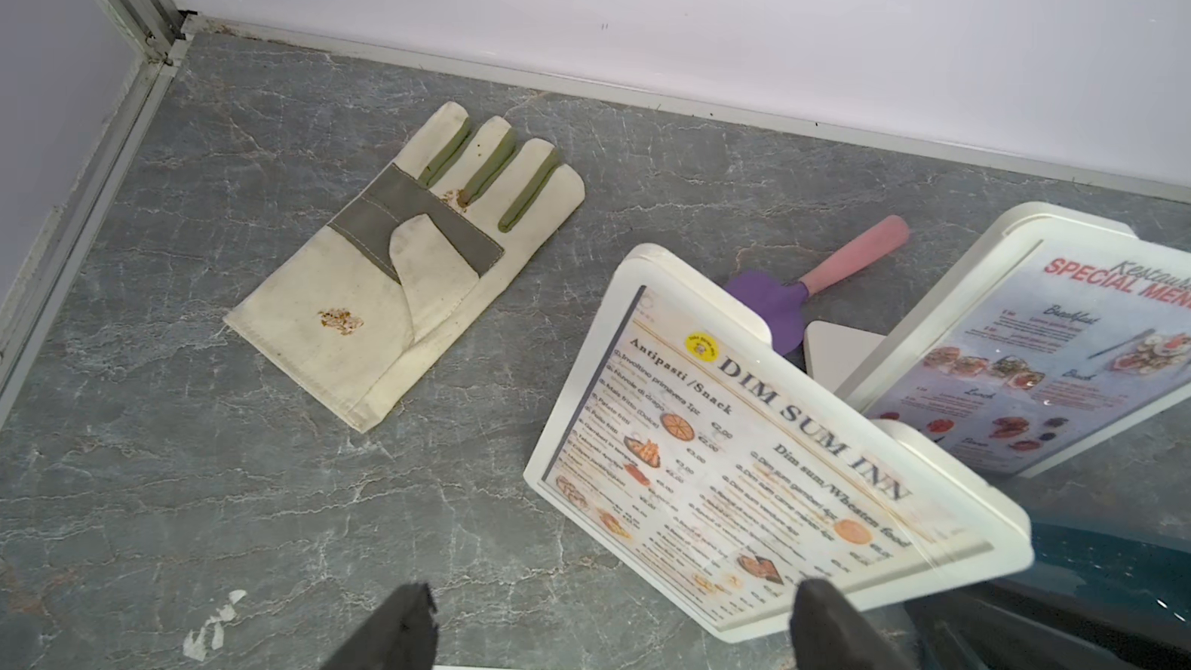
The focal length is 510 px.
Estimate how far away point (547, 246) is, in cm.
41.9
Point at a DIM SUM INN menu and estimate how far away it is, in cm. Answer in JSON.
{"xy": [750, 474], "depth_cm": 21.1}
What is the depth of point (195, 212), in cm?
38.5
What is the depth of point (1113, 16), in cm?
42.4
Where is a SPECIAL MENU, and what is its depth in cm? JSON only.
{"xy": [1094, 348], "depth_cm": 26.9}
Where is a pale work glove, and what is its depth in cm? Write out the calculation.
Location: (406, 270)
Opposite edges: (294, 378), (515, 143)
Apparent size = √((515 - 294)² + (378 - 143)²) = 323 px
True size ≈ 24.4 cm
Distance from the camera = focal length × true size / apparent size = 510 × 24.4 / 323 = 38.5 cm
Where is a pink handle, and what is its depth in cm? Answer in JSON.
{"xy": [814, 281], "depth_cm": 43.0}
